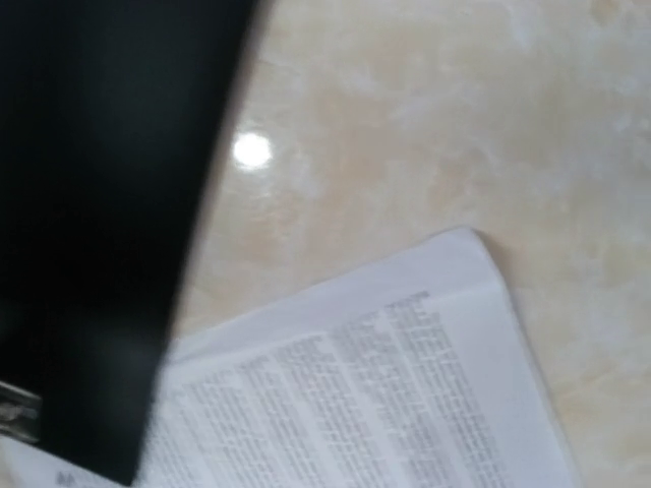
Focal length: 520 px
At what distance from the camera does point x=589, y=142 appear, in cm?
25.2 cm
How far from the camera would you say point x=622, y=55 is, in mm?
251 mm
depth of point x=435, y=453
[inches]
10.1 in
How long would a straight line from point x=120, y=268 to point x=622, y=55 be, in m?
0.294 m
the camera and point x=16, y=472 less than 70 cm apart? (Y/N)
Y
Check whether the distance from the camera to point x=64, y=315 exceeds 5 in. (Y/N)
Y
